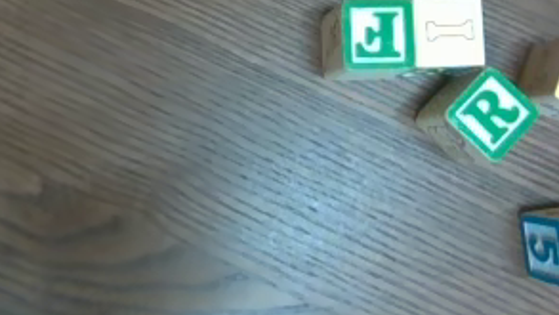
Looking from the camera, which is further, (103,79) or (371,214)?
(371,214)

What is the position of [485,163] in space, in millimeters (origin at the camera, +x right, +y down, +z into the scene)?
(93, 2, 312)

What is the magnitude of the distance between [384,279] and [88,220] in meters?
0.138

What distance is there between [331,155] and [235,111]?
4.8 cm

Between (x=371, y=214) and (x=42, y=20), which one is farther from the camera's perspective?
(x=371, y=214)

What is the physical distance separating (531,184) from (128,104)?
19.1 centimetres

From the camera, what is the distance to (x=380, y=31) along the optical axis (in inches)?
10.62

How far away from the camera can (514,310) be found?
12.37 inches

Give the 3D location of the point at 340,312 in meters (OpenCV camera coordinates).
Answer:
(0.026, 0.070, 0.296)

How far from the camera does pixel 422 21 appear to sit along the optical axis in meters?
0.273

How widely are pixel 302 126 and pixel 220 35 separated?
0.057m

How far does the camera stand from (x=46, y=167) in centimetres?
26.8

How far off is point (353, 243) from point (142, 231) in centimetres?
9.7

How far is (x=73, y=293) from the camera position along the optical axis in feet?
0.885

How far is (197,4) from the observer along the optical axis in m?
0.284

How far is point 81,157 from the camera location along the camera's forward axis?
271 mm

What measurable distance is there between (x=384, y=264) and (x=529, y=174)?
0.080 metres

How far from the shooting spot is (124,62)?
27.7 centimetres

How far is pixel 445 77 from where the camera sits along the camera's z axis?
1.012ft

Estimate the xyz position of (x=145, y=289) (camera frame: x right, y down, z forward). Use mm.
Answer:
(-61, 60, 277)
